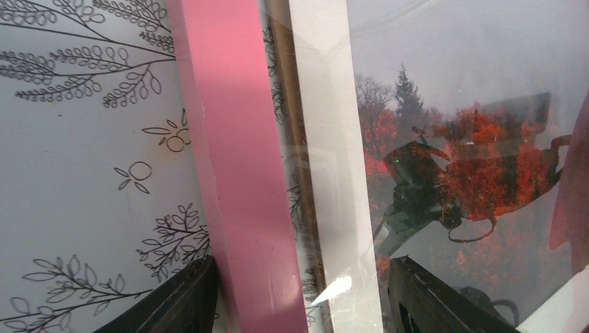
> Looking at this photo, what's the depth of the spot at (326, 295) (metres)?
0.119
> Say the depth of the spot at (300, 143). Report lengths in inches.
4.4
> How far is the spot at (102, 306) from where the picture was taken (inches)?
3.3
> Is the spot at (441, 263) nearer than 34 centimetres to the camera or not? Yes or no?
yes
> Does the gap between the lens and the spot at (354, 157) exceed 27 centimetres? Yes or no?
no
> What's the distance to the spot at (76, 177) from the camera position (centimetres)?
8.0
